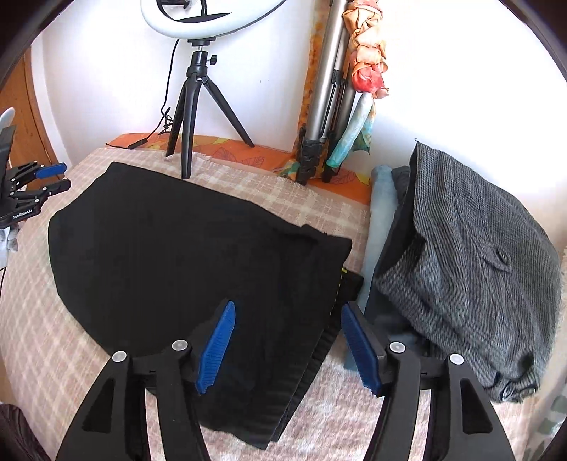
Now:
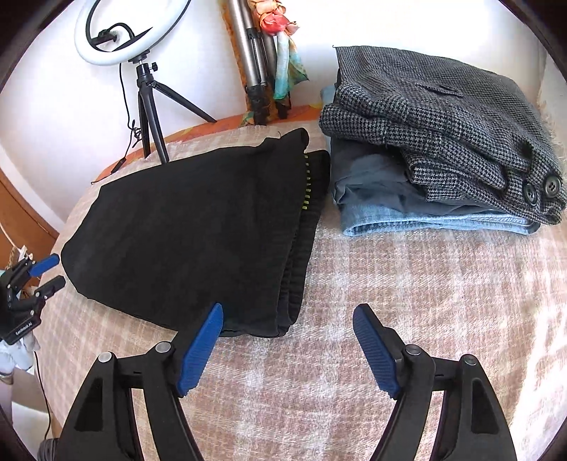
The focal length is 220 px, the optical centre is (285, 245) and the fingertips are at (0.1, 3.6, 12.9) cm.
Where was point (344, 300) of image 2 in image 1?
[322, 425]
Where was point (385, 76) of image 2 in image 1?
[457, 223]
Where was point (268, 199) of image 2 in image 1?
[291, 306]
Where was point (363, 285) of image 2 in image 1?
[342, 416]
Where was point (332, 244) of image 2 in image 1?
[330, 373]
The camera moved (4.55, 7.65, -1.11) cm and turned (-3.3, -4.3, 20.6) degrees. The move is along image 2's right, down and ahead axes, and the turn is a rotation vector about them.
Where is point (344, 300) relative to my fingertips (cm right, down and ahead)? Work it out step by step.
Match in image 1: (322, 425)
Lens distortion: too large to triangulate
Estimated depth ≈ 14.4 cm
Right of the camera ≈ 4.1 cm
Down from the camera ≈ 3.8 cm
Offset = (right, down, depth) - fingertips = (4.1, 3.8, 14.4) - (0.1, 3.6, 12.9) = (4.0, 0.2, 1.5) cm
If I closed now, would that point be between the fingertips? maybe
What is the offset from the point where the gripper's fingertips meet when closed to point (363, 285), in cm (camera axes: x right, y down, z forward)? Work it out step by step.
Match in image 1: (342, 416)
Lens distortion: too large to triangulate
Estimated depth ≈ 14.7 cm
Right of the camera ≈ 5.5 cm
Down from the camera ≈ 2.8 cm
Offset = (right, down, depth) - fingertips = (5.5, 2.8, 14.7) - (0.1, 3.6, 12.9) = (5.4, -0.8, 1.8) cm
If I closed now, would that point be between the fingertips? no
